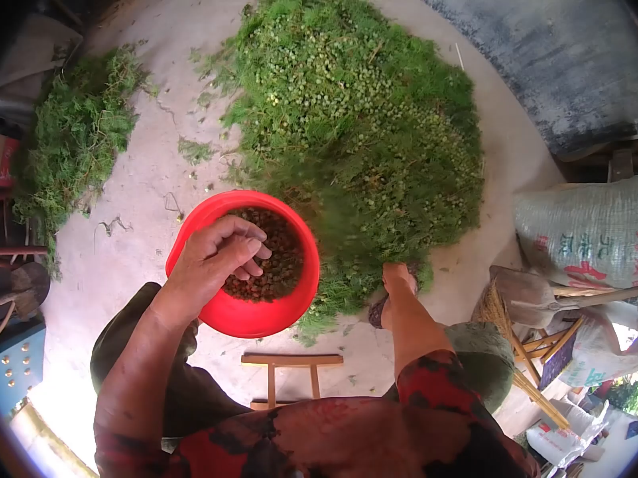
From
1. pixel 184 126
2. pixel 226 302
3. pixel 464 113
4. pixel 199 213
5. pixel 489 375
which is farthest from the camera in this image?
pixel 464 113

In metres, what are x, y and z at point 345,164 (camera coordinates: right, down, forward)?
(0.068, -0.194, 0.620)

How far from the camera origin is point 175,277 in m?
0.20

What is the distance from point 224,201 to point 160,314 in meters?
0.27

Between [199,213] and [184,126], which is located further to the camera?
[184,126]

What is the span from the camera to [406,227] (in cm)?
67.9

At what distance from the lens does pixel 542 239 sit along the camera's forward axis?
63.0 centimetres

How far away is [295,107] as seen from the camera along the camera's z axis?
24.13 inches

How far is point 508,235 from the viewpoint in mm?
793

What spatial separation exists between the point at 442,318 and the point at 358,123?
714mm

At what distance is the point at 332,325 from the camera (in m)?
0.71

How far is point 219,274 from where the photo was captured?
22.1 centimetres

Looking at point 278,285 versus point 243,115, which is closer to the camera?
point 278,285

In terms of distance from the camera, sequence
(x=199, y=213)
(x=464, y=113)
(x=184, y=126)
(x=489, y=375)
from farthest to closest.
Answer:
(x=464, y=113)
(x=184, y=126)
(x=199, y=213)
(x=489, y=375)

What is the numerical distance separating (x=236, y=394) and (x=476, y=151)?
125.3 centimetres

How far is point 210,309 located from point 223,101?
593 millimetres

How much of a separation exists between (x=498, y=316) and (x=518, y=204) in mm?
472

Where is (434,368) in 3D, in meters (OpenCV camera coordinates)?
(0.146, 0.169, 0.260)

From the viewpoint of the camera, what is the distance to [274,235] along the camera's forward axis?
552 mm

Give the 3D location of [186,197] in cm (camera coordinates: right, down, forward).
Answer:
(-39.0, -12.0, 63.8)

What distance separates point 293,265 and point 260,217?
136mm

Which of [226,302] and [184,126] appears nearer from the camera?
[226,302]

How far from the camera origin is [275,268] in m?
0.56
